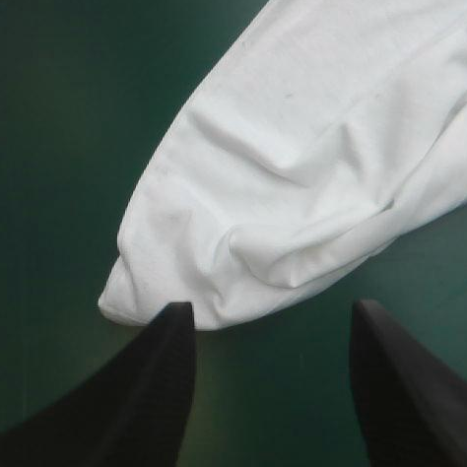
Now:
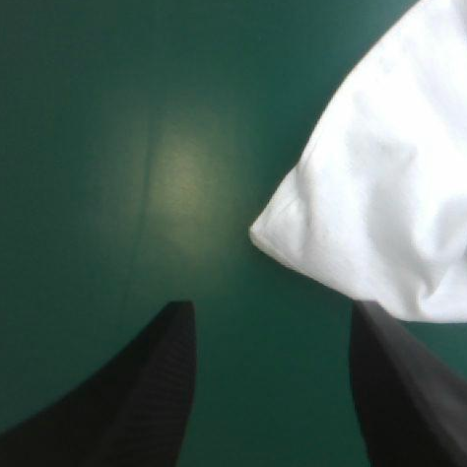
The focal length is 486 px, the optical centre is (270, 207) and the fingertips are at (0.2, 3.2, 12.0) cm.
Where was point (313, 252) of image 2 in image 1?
[142, 303]
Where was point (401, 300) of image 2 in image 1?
[211, 315]
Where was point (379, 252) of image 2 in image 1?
[190, 288]
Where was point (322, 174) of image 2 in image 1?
[134, 246]
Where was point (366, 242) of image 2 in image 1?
[180, 285]
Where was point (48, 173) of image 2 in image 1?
out of view
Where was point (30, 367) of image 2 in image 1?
out of view
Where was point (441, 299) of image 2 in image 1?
[236, 304]
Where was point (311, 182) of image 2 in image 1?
[127, 253]
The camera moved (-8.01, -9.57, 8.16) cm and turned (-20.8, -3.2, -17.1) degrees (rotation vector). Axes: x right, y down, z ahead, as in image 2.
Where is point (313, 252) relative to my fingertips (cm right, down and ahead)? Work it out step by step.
In image 1: (142, 303)
Lens distortion: small
Without the rotation = (142, 303) rotated by (20.8, 3.2, 17.1) degrees = (174, 89)
Disparity in y = 89 - 252 = -163 px
Pixels from centre = 89 - 207 = -118 px
Depth = (focal length · move down - pixels from centre · move ahead) / disparity = (486 · (-9.57) - (-118) · 8.16) / (-163) = (-4651.02 - (-962.88)) / (-163) = -3688.14 / (-163) = 22.6 cm
Right of the camera = (x - centre x) · depth / focal length = (313 - 270) · 22.6 / 486 = 2.0 cm
Down from the camera = (y - centre y) · depth / focal length = (252 - 207) · 22.6 / 486 = 2.1 cm
Offset = (right, down, depth) - fingertips = (2.0, 2.1, 22.6) - (0.2, 3.2, 12.0) = (1.8, -1.1, 10.6) cm
Between the fingers? no
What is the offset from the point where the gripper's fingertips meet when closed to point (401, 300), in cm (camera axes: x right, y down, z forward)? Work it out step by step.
In image 1: (211, 315)
Lens distortion: small
Without the rotation = (211, 315) rotated by (20.8, 3.2, 17.1) degrees = (236, 121)
Disparity in y = 121 - 300 = -179 px
Pixels from centre = 121 - 207 = -86 px
Depth = (focal length · move down - pixels from centre · move ahead) / disparity = (486 · (-9.57) - (-86) · 8.16) / (-179) = (-4651.02 - (-701.76)) / (-179) = -3949.26 / (-179) = 22.1 cm
Right of the camera = (x - centre x) · depth / focal length = (401 - 270) · 22.1 / 486 = 6.0 cm
Down from the camera = (y - centre y) · depth / focal length = (300 - 207) · 22.1 / 486 = 4.2 cm
Offset = (right, down, depth) - fingertips = (6.0, 4.2, 22.1) - (0.2, 3.2, 12.0) = (5.8, 1.0, 10.1) cm
Between the fingers? no
